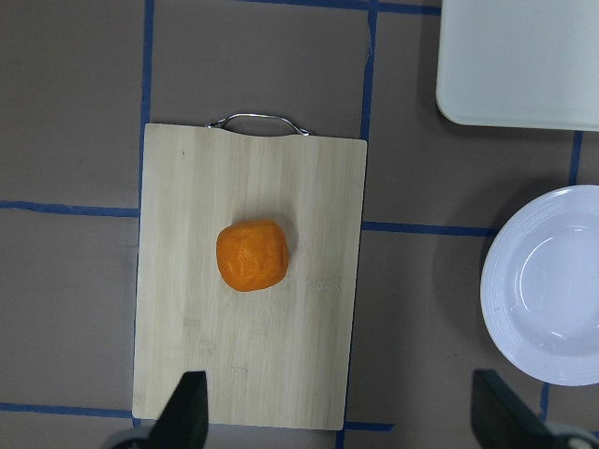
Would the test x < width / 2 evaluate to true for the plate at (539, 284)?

No.

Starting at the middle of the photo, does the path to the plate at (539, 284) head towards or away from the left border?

Away from.

